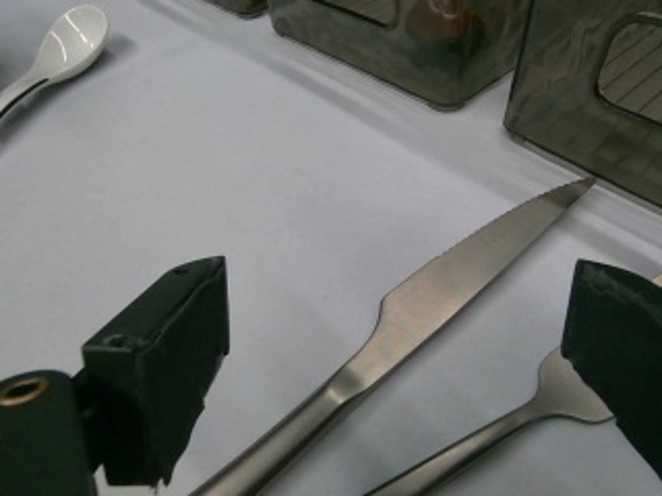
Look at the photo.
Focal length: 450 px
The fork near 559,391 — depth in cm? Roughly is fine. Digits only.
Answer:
12
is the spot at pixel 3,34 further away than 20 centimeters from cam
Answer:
Yep.
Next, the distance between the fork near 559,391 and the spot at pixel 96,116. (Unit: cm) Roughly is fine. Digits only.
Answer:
26
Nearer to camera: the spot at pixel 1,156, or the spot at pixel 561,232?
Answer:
spot at pixel 561,232
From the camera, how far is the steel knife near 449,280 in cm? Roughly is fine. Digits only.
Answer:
15
